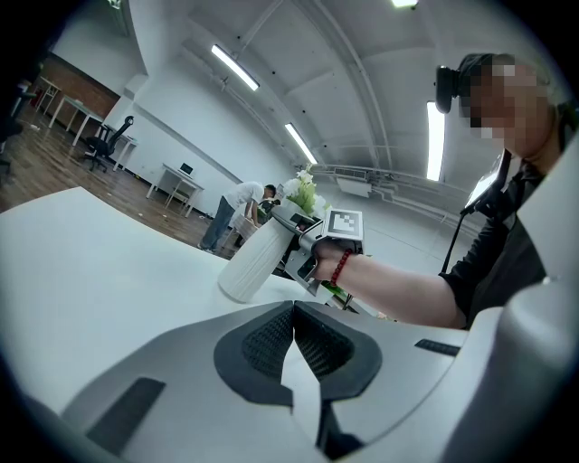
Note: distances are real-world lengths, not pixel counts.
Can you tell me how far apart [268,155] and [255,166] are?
0.56 m

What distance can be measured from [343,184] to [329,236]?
12.279ft

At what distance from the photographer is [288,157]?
443.5cm

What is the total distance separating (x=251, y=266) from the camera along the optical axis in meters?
0.27

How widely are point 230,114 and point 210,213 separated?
2.97m

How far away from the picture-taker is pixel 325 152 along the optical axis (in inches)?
140.48

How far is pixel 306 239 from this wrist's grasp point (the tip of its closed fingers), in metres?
0.12

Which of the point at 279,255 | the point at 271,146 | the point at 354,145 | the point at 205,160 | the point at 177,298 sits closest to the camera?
the point at 177,298

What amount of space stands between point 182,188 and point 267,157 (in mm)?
2688

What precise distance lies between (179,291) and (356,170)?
12.082 feet

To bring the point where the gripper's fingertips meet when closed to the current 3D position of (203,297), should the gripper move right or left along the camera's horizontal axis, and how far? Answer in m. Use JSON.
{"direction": "left", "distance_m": 0.183}

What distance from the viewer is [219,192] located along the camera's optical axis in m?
3.69

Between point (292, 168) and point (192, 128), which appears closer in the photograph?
point (192, 128)

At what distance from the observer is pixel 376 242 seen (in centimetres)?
299.6

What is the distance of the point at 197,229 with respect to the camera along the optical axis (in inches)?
98.04

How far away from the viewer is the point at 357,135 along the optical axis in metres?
2.48

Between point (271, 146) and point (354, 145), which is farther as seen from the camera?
point (271, 146)

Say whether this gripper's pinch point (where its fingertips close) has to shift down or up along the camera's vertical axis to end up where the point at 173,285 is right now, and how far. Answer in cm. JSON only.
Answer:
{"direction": "down", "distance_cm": 4.5}

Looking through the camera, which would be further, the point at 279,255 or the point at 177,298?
the point at 279,255

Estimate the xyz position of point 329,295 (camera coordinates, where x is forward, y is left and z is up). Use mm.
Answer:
(485, -143, -241)

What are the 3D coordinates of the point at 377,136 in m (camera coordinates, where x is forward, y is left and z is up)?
(2.198, -1.760, 1.992)

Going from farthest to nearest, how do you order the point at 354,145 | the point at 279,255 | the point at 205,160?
the point at 205,160
the point at 354,145
the point at 279,255

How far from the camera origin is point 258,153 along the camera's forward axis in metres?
3.84

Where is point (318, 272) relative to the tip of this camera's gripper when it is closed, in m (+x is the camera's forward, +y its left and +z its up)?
(0.116, -0.037, -0.016)

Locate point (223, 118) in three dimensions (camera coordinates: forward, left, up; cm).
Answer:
(288.3, 188.9, 317.1)

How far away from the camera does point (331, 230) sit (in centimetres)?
21.9

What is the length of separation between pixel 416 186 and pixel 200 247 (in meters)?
4.30
